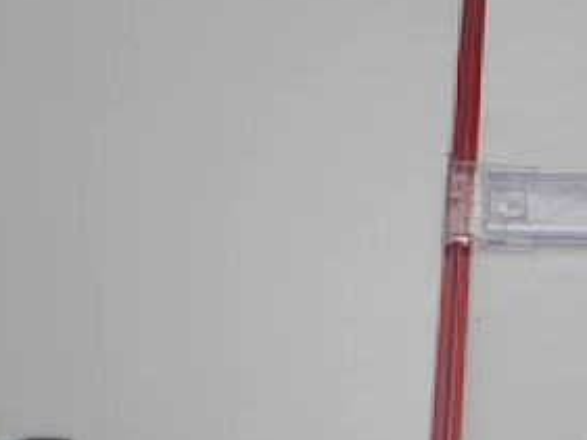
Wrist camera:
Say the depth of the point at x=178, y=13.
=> approximately 50.1 cm
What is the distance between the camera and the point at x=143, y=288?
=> approximately 40.9 cm
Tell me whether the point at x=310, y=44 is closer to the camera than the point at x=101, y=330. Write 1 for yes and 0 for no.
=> 0
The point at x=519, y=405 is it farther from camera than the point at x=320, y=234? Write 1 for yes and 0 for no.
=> 0
